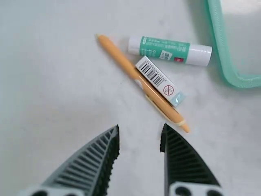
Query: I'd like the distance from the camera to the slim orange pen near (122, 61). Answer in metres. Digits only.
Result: 0.184
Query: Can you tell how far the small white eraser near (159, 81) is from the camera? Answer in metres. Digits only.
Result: 0.176
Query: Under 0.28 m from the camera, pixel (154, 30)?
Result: Yep
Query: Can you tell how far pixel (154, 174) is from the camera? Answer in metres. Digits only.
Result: 0.196
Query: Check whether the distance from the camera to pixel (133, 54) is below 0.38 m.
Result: Yep
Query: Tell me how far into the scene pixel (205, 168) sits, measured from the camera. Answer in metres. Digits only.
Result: 0.089
